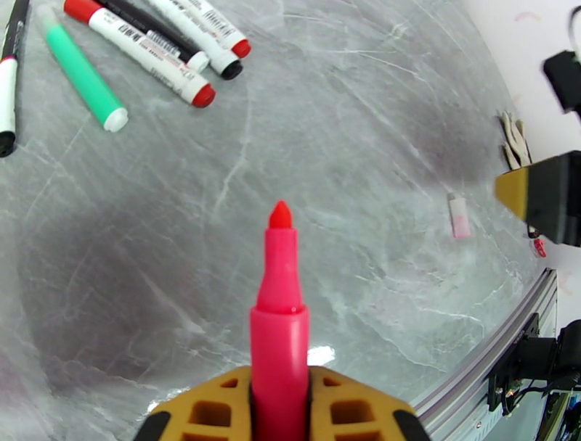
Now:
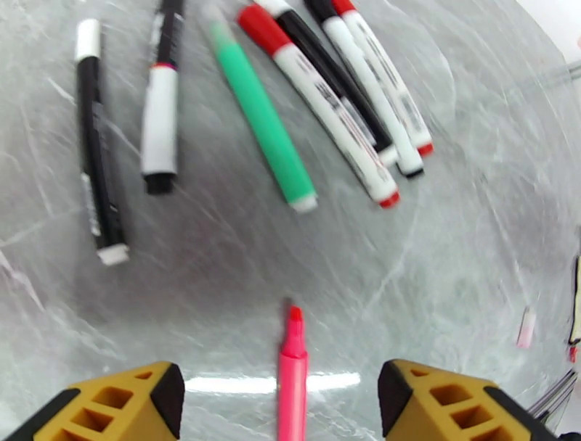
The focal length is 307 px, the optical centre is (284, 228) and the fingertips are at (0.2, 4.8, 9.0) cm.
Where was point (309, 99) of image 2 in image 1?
[115, 42]
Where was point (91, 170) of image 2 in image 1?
out of view
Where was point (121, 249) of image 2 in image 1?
out of view
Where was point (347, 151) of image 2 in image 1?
[152, 68]
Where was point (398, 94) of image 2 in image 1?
[202, 13]
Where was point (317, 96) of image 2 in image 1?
[120, 37]
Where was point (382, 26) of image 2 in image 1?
out of view
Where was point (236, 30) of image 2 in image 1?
[64, 17]
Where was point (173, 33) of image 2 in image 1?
[16, 36]
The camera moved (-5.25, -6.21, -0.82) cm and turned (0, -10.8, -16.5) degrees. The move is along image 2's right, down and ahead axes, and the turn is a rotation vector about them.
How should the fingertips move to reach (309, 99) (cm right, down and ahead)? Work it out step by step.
Same point in image 1: (115, 42)
Lens distortion: too large to triangulate
Estimated depth ≈ 15.4 cm
Right of the camera ≈ 1.4 cm
Down from the camera ≈ -7.0 cm
Offset = (right, down, depth) - fingertips = (1.4, -7.0, 15.4) - (0.2, 4.8, 9.0) = (1.2, -11.8, 6.4) cm
Between the fingers? no
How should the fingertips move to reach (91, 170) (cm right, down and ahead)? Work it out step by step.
Same point in image 1: out of view, so can't triangulate
Estimated depth ≈ 12.0 cm
Right of the camera ≈ -9.1 cm
Down from the camera ≈ -2.7 cm
Offset = (right, down, depth) - fingertips = (-9.1, -2.7, 12.0) - (0.2, 4.8, 9.0) = (-9.3, -7.5, 3.0) cm
Between the fingers? no
